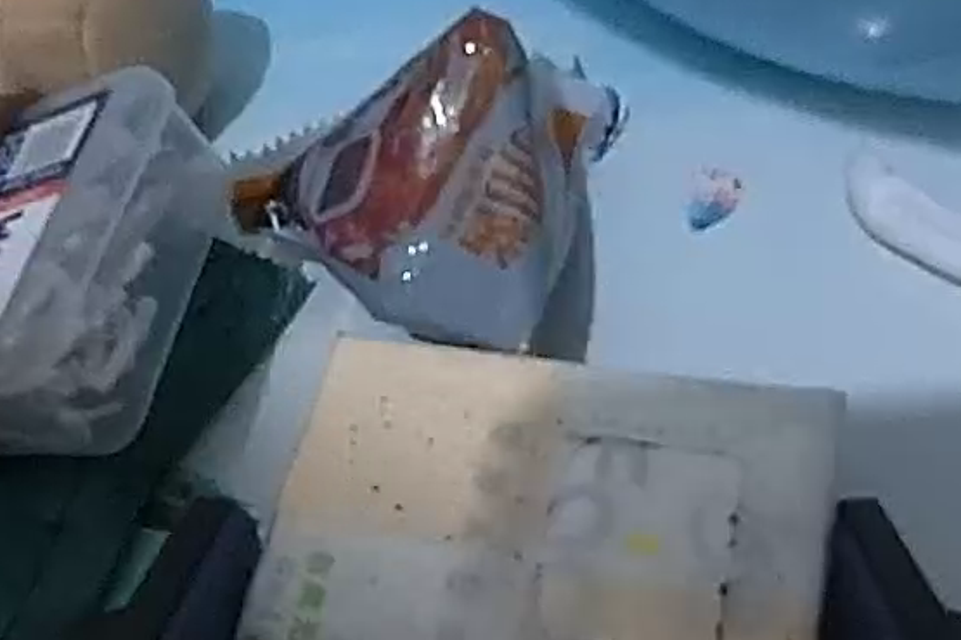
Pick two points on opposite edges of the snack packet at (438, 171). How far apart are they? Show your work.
Physical size ≈ 4.3 cm
Endpoints: (357, 296), (522, 44)
Apparent size = sqrt((522 - 357)^2 + (296 - 44)^2) = 301 px
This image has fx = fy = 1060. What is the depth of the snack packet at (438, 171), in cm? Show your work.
Depth = focal length * physical size / apparent size = 1060 * 4.3 / 301 = 15.1 cm
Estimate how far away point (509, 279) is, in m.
0.138
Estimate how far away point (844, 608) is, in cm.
9.9
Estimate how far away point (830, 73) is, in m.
0.170
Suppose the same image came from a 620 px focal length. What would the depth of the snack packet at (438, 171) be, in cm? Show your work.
Depth = focal length * physical size / apparent size = 620 * 4.3 / 301 = 8.9 cm
